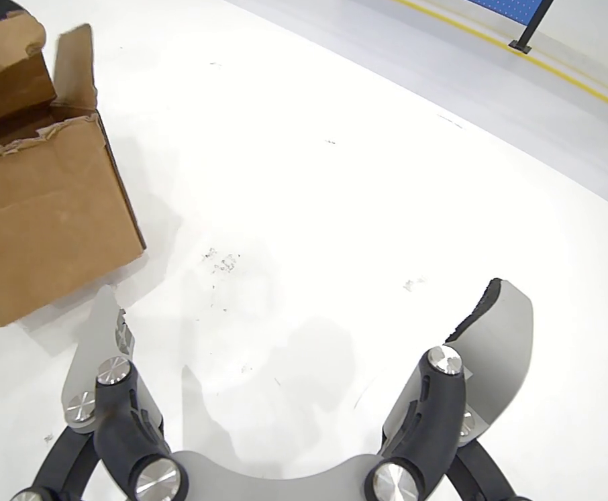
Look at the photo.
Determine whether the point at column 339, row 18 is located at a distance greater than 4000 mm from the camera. no
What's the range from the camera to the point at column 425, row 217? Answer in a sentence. The z-distance from the camera to the point at column 425, row 217 is 27.6 cm.
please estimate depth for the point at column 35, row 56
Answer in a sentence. The z-distance from the camera to the point at column 35, row 56 is 13.8 cm.
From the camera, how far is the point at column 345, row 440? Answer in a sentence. The depth of the point at column 345, row 440 is 17.2 cm.
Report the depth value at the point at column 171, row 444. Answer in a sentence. In camera coordinates, the point at column 171, row 444 has a depth of 16.0 cm.
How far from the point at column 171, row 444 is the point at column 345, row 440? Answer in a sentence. distance from the point at column 345, row 440 to the point at column 171, row 444 is roughly 9.2 cm
